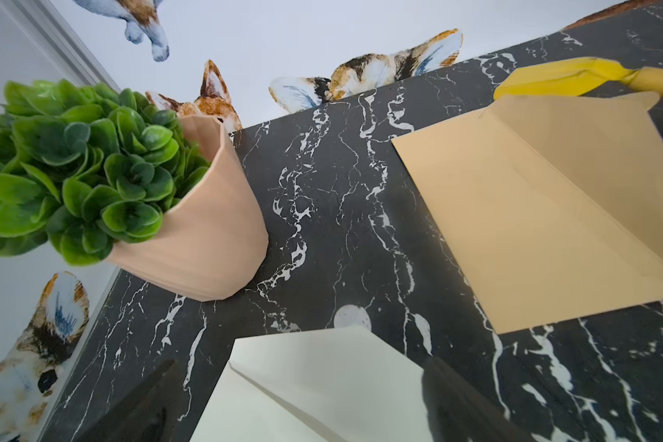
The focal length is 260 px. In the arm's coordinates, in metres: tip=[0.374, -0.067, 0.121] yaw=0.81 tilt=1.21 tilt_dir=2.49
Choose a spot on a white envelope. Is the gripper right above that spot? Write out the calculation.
White envelope: at (321, 405)
Where the gripper would land: (347, 414)
Offset right in the image ~ -0.018 m
Offset up in the image ~ 0.005 m
Image right, in the arm's axes = (cos(yaw), sin(yaw)) = (cos(0.81), sin(0.81)) = (0.689, 0.724)
Image up, in the arm's axes = (-sin(yaw), cos(yaw)) = (-0.724, 0.689)
Move = offset right * image right + offset up * image up = -0.018 * (0.689, 0.724) + 0.005 * (-0.724, 0.689) = (-0.016, -0.010) m
New position = tip + move = (0.374, -0.067) + (-0.016, -0.010) = (0.358, -0.077) m
Distance to move = sqrt((-0.016)**2 + (-0.010)**2) = 0.019 m
Lined up (within 0.02 m)? 0.019 < 0.02, so yes
